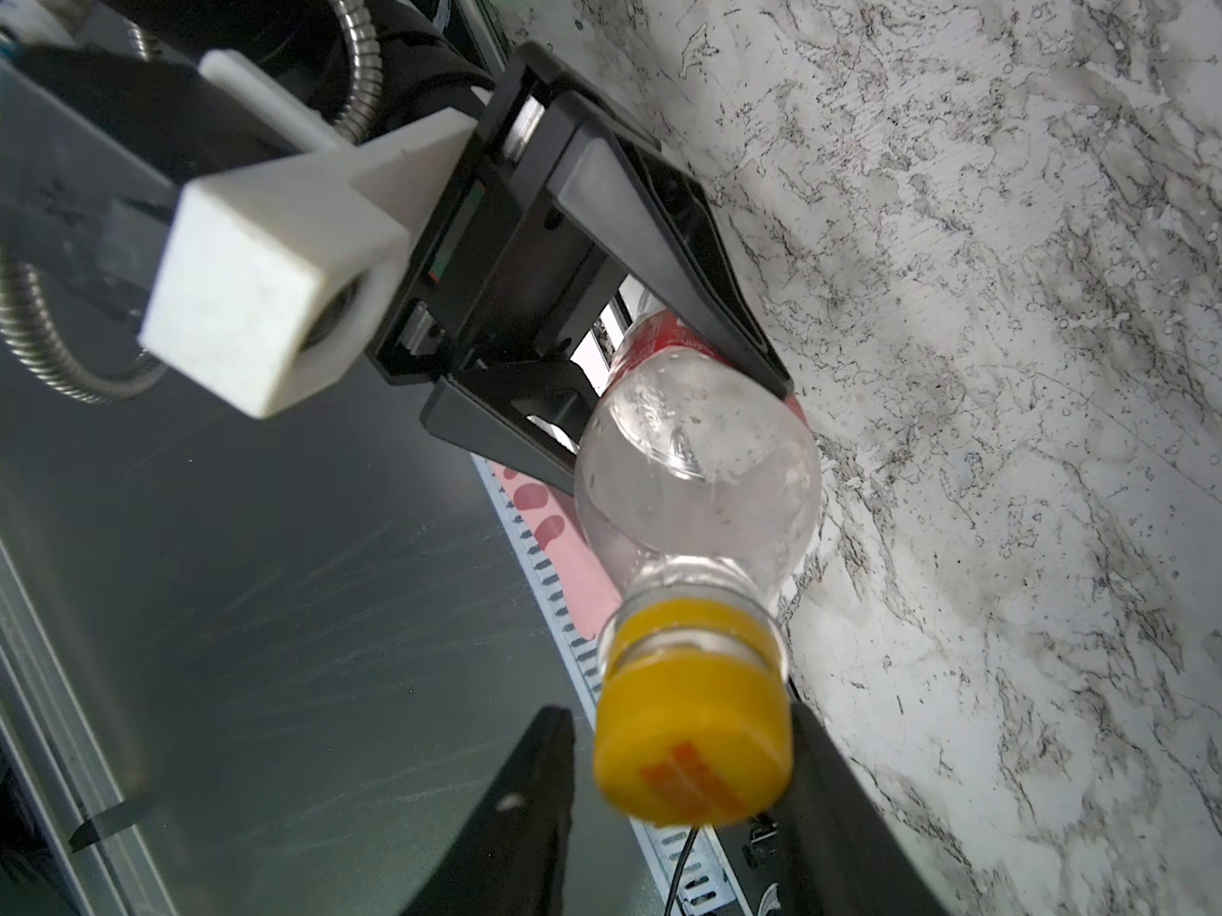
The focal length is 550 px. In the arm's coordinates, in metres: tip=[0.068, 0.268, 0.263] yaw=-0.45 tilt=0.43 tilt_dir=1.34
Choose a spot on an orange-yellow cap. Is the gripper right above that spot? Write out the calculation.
Orange-yellow cap: pixel (693, 743)
Going straight down, the gripper lands at: (684, 744)
Offset right in the image ≈ 0.003 m
Offset up in the image ≈ 0.012 m
Image right, in the arm's axes = (cos(yaw), sin(yaw)) = (cos(-0.45), sin(-0.45)) = (0.900, -0.435)
Image up, in the arm's axes = (-sin(yaw), cos(yaw)) = (0.435, 0.900)
Move = offset right * image right + offset up * image up = 0.003 * (0.900, -0.435) + 0.012 * (0.435, 0.900) = (0.008, 0.009) m
New position = tip + move = (0.068, 0.268) + (0.008, 0.009) = (0.076, 0.277) m
Distance to move = sqrt(0.008^2 + 0.009^2) = 0.012 m
Lined up (within 0.02 m)? 0.012 < 0.02, so yes
